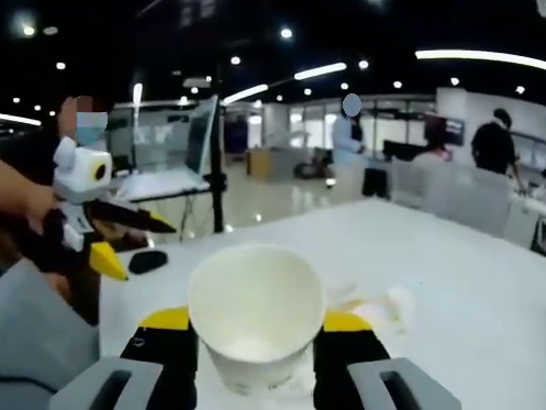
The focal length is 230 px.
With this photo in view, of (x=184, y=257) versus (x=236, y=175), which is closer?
(x=184, y=257)

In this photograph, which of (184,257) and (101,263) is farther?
(184,257)

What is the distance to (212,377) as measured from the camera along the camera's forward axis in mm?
229

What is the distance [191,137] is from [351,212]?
2.252 feet

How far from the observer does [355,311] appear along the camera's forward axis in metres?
0.25

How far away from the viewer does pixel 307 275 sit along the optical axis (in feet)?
0.35

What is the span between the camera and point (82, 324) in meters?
0.23

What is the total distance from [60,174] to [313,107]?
6.06 m

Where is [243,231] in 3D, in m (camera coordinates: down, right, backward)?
(0.081, -0.090, -0.705)

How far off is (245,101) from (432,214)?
18.574ft

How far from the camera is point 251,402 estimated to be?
0.20m

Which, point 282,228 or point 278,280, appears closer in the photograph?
point 278,280

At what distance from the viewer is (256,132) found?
582.5 centimetres

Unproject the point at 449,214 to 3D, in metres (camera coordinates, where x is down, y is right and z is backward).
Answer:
(0.043, 0.810, -0.837)

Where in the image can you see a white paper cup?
(257,313)

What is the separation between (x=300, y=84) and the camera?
17.802 feet

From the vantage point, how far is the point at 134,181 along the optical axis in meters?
0.70

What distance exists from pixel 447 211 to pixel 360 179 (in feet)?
6.12
